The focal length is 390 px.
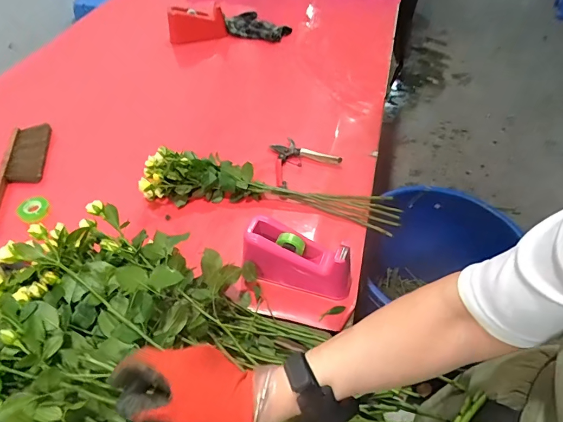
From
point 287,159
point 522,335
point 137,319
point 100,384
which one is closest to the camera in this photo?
point 522,335

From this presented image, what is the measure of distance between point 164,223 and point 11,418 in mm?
503

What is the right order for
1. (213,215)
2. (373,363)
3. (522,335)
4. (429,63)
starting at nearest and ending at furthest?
(522,335) < (373,363) < (213,215) < (429,63)

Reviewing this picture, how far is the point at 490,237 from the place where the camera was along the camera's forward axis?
1.303 m

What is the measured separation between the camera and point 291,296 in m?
0.736

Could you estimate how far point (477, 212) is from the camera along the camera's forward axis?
4.055 feet

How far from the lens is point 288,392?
0.371m

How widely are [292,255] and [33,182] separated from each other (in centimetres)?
67.2

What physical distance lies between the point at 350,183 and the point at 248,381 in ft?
2.106

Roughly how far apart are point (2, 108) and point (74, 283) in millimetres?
1539

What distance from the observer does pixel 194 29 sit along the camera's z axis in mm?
1525

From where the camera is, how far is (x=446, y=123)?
87.36 inches

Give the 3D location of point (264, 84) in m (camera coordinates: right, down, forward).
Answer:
(-0.066, -0.492, 1.518)

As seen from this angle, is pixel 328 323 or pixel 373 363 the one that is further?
pixel 328 323

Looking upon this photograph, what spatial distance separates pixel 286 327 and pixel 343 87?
854 mm

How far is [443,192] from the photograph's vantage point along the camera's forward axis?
120.0 centimetres

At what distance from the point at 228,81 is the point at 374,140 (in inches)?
29.24

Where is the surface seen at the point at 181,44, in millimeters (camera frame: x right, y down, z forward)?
(-406, -681, 1595)

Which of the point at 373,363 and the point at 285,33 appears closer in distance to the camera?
the point at 373,363

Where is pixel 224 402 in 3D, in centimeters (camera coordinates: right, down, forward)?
(-5.5, 18.4, 37.6)

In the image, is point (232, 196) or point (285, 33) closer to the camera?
point (232, 196)

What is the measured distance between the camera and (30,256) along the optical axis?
0.540 metres

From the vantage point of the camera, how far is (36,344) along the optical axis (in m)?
0.452
